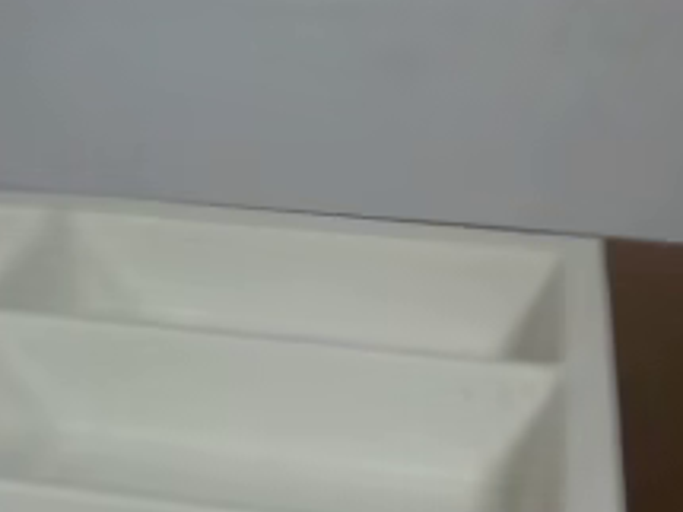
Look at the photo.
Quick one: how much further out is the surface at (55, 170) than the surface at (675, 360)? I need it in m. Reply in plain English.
The extra depth of the surface at (55, 170) over the surface at (675, 360) is 0.186 metres.
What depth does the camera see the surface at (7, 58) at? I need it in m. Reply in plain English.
Along the camera's viewing axis, the surface at (7, 58) is 0.645 metres out.
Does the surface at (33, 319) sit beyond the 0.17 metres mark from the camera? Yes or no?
yes
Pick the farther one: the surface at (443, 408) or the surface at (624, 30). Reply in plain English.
Of the surface at (443, 408) and the surface at (624, 30), the one farther from the camera is the surface at (624, 30).
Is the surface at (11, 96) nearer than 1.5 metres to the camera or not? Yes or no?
yes
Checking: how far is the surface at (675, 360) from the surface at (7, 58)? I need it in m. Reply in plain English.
A straight line from the surface at (675, 360) to the surface at (7, 58) would be 0.433 metres long.
